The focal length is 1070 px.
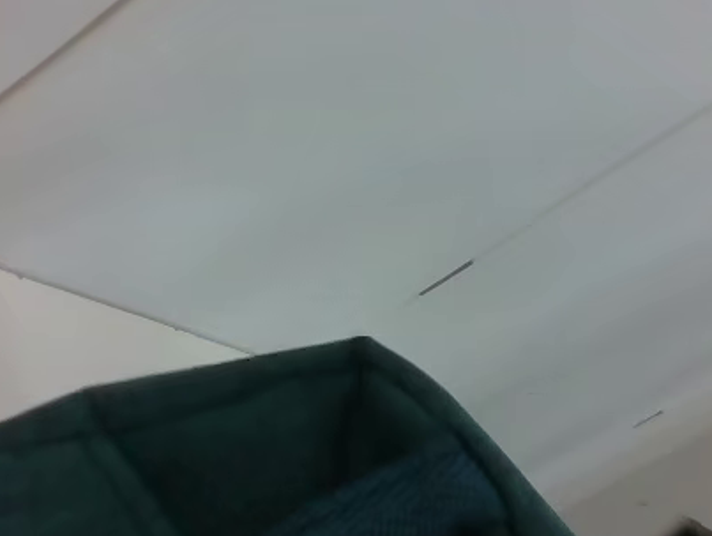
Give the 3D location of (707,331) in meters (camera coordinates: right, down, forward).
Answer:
(0.371, 0.068, 1.144)

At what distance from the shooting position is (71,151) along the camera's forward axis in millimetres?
446

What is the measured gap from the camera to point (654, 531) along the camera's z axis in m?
1.70

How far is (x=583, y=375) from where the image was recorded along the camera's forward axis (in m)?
1.09

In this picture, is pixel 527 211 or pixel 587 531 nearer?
pixel 527 211

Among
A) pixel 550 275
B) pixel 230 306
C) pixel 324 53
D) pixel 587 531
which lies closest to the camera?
pixel 324 53

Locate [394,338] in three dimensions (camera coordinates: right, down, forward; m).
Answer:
(0.028, 0.051, 0.777)

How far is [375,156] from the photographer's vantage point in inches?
21.64

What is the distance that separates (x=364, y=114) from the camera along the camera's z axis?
1.681ft

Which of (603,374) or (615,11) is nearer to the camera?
(615,11)

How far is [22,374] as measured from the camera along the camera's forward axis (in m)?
0.48

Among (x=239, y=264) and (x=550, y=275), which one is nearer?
(x=239, y=264)

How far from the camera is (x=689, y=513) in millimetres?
1685

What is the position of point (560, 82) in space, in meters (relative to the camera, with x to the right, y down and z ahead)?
(0.106, -0.096, 0.566)

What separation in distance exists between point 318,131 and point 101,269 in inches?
5.08

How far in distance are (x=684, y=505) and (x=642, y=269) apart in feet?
3.07

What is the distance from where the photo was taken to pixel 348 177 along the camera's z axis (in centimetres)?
55.6

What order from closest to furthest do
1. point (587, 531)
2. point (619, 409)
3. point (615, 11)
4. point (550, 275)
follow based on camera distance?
1. point (615, 11)
2. point (550, 275)
3. point (619, 409)
4. point (587, 531)

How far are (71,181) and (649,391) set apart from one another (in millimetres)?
947

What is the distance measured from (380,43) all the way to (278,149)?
7.2 centimetres

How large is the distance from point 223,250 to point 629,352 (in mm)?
627

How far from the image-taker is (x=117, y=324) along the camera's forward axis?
1.881ft

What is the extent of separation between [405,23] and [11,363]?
227 mm
